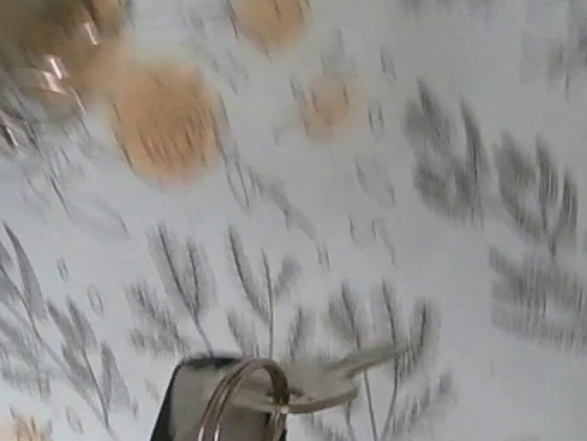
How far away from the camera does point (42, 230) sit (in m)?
0.181

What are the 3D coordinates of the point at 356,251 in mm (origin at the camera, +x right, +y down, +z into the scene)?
(15, 8, 168)

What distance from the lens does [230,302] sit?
0.174 meters

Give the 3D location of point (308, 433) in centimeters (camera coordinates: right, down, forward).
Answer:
(0.4, 5.6, 17.3)

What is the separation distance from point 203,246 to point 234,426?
0.235ft

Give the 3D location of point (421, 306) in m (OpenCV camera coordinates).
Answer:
(0.030, 0.021, 0.166)

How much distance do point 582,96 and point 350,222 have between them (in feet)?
0.186

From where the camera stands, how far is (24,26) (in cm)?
17.7

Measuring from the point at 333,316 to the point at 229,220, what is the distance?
0.036 metres

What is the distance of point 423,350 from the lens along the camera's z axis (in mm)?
167

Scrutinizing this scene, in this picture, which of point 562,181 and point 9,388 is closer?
point 562,181

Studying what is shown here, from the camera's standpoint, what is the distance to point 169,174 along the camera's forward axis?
0.174m

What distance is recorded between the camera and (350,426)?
0.171 metres

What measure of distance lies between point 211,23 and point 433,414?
111 mm

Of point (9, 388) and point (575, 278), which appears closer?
point (575, 278)

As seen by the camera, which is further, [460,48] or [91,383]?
[91,383]

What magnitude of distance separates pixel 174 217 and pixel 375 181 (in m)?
0.052

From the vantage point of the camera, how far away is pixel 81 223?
0.589 feet

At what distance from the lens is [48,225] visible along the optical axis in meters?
0.181

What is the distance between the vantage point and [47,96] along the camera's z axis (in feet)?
0.584

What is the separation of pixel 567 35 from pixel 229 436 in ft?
0.371
